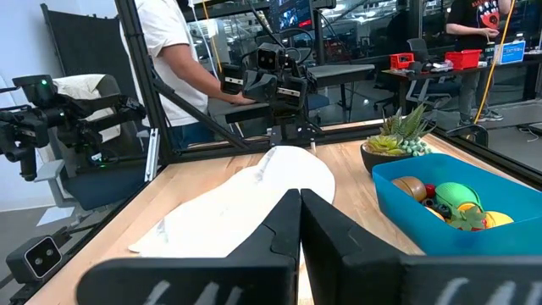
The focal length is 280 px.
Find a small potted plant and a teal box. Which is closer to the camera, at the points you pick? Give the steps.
Small potted plant: at (395, 145), depth ≈ 48.7 cm
Teal box: at (511, 240), depth ≈ 26.8 cm
Compare the depths: 26.8 < 48.7
Answer: teal box
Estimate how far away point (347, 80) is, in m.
1.293
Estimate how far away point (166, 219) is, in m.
0.483
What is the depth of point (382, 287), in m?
0.041
